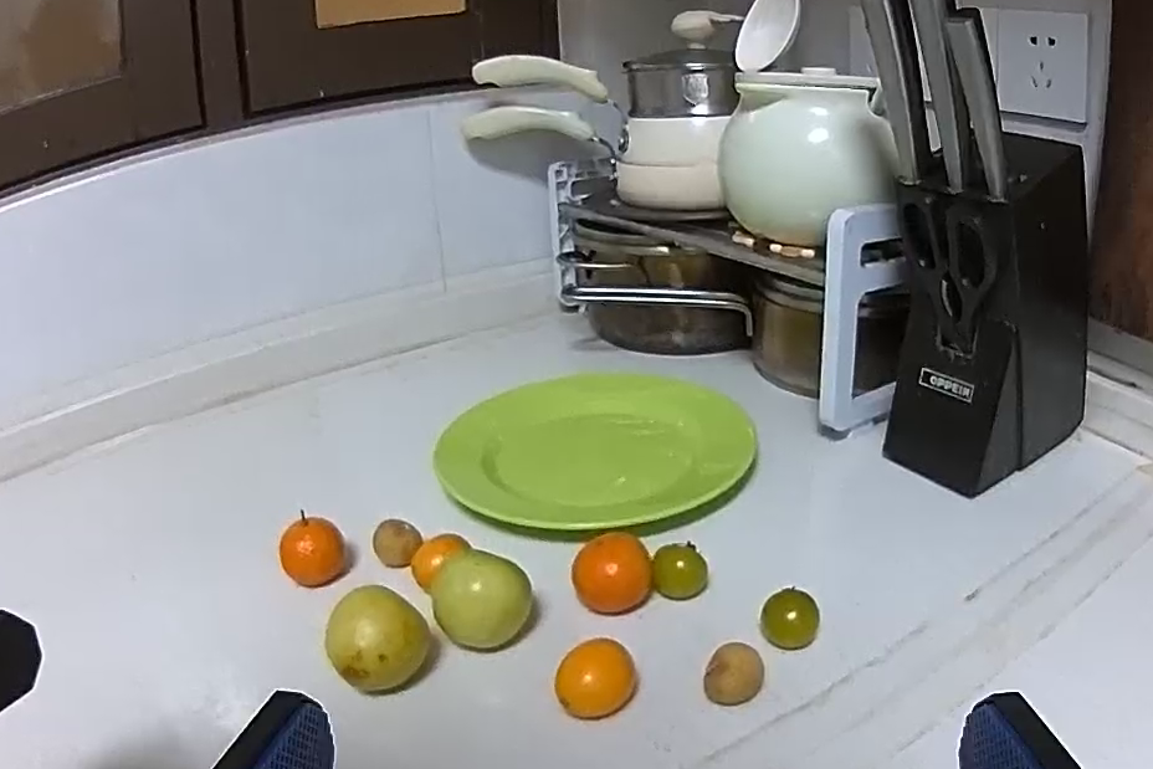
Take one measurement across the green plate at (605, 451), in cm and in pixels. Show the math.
True size ≈ 21.6 cm
Opposite edges: (436, 471), (754, 434)
Size in pixels = √((754 - 436)² + (471 - 434)²) = 320 px
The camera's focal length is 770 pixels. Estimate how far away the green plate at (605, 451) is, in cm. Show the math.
Distance from the camera = focal length · true size / size in pixels = 770 · 21.6 / 320 = 52.0 cm
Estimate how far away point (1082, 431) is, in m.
0.554
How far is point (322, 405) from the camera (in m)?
0.641
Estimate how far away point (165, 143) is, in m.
0.593
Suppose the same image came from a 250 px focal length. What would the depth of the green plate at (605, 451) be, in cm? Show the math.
Distance from the camera = focal length · true size / size in pixels = 250 · 21.6 / 320 = 16.9 cm
